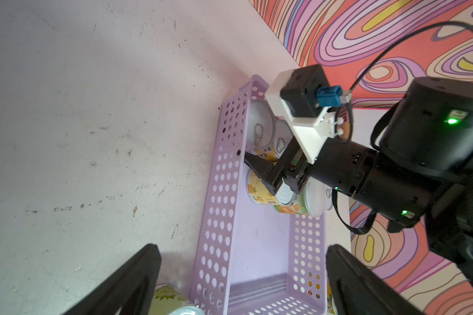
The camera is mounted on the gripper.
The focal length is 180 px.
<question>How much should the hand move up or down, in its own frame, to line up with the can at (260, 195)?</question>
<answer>11.3 centimetres down</answer>
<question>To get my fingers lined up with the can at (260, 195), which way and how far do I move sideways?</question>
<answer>3.2 centimetres to the right</answer>
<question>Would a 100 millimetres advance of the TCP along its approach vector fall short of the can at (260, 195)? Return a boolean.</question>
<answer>true</answer>
